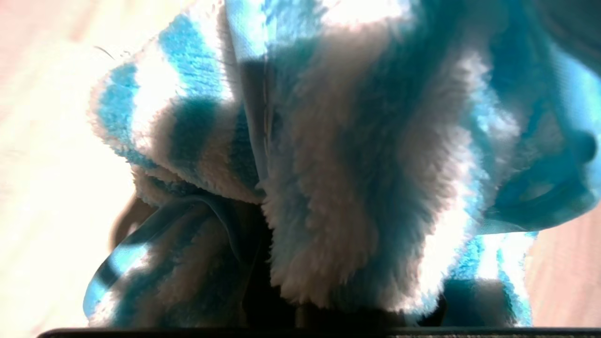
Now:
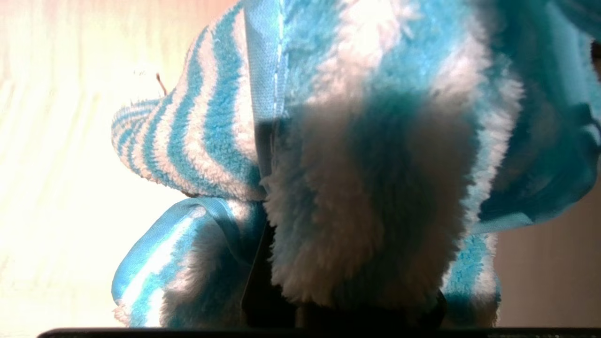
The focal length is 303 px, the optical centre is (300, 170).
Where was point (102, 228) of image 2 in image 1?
out of view
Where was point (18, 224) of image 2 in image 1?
out of view
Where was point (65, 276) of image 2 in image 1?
out of view
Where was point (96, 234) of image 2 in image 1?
out of view
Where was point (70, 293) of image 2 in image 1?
out of view
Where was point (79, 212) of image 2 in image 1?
out of view
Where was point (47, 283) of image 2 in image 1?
out of view
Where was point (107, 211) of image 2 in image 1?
out of view
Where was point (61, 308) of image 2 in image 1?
out of view
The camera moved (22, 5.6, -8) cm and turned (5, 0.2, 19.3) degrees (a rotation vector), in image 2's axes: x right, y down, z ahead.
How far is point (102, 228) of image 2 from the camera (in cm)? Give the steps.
In image 1: out of view, so can't triangulate
Depth ≈ 20.0 cm
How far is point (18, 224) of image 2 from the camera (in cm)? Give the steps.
In image 1: out of view, so can't triangulate
Depth ≈ 18.8 cm
